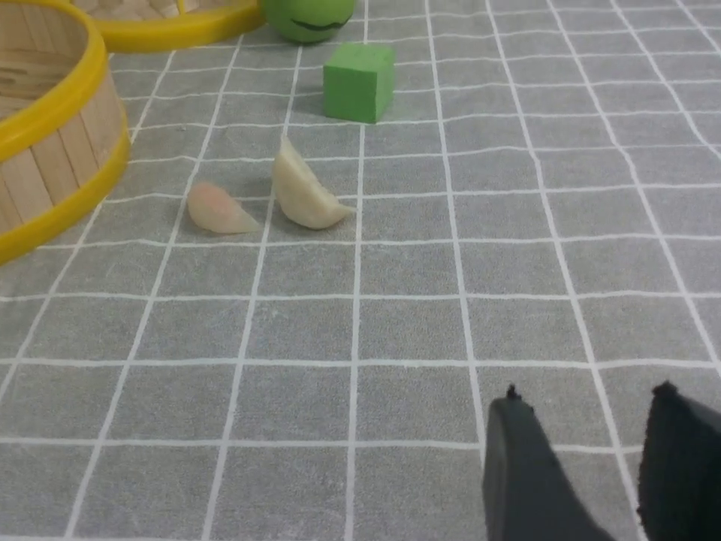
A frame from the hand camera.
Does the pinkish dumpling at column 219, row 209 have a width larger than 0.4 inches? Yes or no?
yes
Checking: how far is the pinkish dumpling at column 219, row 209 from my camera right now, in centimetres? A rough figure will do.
35 centimetres
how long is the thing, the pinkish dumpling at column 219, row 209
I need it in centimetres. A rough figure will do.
3 centimetres
